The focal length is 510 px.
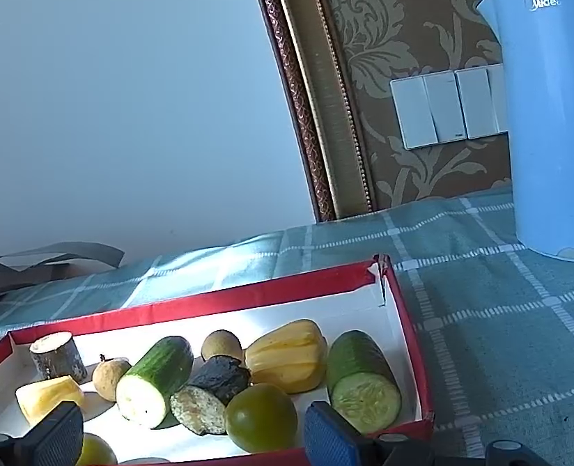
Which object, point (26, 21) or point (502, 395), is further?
point (26, 21)

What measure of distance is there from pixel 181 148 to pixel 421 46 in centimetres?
36.5

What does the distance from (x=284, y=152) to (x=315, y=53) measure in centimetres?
16.0

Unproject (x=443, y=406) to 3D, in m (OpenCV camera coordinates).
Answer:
(0.083, 0.086, 0.251)

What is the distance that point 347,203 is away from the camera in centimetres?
66.9

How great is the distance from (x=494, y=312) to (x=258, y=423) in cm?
18.6

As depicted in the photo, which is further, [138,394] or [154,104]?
[154,104]

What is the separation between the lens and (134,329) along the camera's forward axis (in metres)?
0.388

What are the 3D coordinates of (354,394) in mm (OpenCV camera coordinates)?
(33, 74, 233)

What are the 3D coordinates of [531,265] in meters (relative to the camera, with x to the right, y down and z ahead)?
(0.196, 0.021, 0.382)

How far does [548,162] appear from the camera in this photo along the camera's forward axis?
1.235 ft

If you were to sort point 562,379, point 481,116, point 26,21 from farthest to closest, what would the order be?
point 26,21, point 481,116, point 562,379

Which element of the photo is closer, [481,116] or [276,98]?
[481,116]

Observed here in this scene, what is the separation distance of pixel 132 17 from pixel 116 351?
1.722 ft

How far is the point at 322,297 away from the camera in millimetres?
373

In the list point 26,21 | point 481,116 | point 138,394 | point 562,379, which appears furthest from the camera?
point 26,21

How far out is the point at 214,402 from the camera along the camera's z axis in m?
0.252

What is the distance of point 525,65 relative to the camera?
37.2cm

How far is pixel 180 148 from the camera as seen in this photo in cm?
73.9

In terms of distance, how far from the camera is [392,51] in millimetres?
627

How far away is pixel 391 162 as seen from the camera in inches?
26.11

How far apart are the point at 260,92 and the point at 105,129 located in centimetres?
23.7

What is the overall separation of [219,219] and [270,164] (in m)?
0.112
